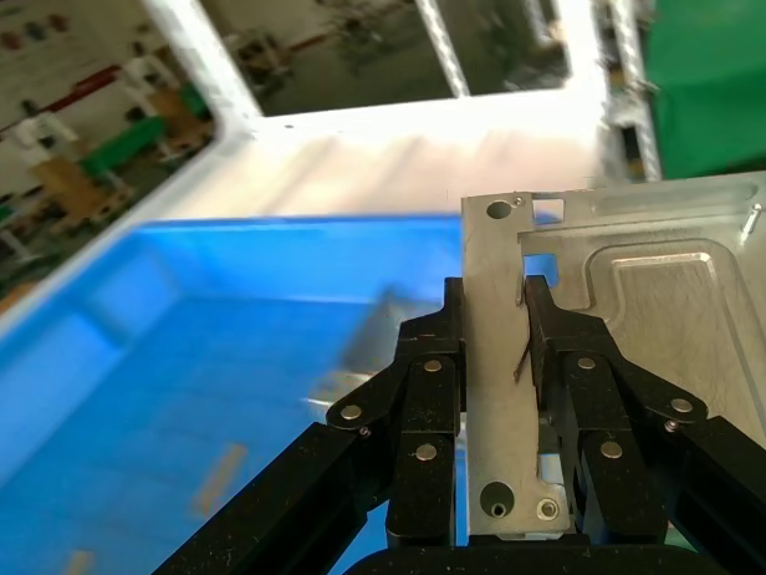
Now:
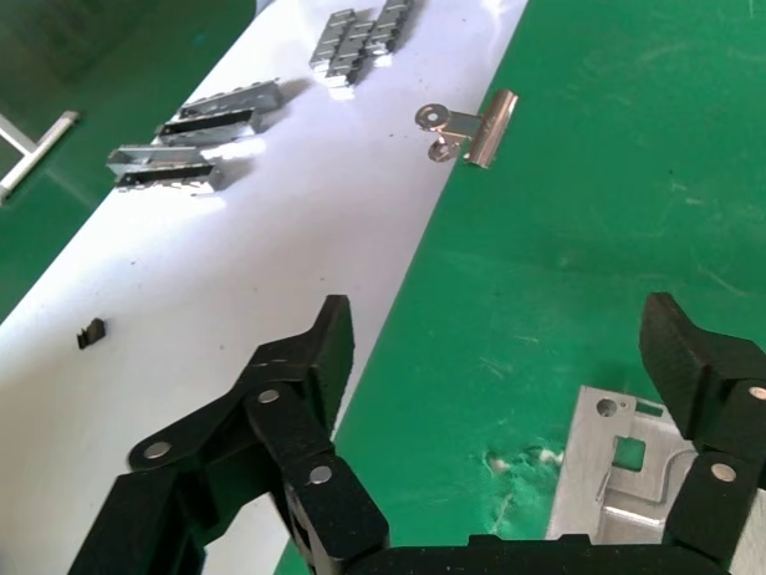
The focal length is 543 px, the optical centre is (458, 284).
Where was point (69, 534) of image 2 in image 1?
out of view
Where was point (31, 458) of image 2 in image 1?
out of view
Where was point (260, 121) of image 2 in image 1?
hidden
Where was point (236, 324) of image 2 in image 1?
out of view
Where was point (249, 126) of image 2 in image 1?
hidden
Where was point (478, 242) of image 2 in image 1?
out of view
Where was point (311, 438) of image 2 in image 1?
on the gripper
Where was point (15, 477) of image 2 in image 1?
out of view
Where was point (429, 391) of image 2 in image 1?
out of view
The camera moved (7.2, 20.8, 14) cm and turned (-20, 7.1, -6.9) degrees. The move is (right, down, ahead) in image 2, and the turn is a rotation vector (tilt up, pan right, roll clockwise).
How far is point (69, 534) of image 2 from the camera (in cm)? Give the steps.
In image 1: out of view, so can't triangulate
Estimated depth: about 38.7 cm
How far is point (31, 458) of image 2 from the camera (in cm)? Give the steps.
In image 1: out of view, so can't triangulate
Estimated depth: about 43.4 cm
